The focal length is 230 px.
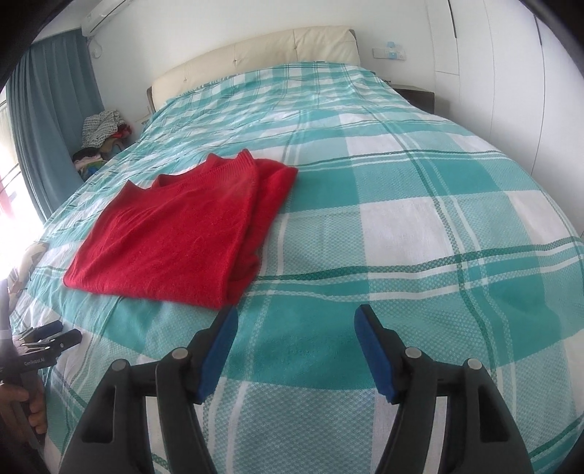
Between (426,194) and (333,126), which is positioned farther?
(333,126)

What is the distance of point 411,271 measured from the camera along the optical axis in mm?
147

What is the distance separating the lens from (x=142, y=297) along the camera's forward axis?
174 mm

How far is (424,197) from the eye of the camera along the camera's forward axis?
0.630ft

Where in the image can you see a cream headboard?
(256, 55)

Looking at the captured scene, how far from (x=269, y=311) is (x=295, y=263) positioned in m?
0.045

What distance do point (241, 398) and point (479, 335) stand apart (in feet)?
0.493

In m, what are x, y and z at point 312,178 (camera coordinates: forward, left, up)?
(0.252, -0.020, 0.085)

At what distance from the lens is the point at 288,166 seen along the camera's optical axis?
0.912 ft

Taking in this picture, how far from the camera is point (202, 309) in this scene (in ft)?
0.524

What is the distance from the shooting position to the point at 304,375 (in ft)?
0.367

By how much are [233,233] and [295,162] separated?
145 millimetres

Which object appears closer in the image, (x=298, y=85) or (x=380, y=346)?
(x=380, y=346)

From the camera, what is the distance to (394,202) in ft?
0.649

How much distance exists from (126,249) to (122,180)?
458 millimetres

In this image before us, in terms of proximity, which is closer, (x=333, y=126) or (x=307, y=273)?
(x=307, y=273)

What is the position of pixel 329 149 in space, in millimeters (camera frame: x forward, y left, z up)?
(287, -48, 140)

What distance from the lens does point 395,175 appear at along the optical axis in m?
0.219
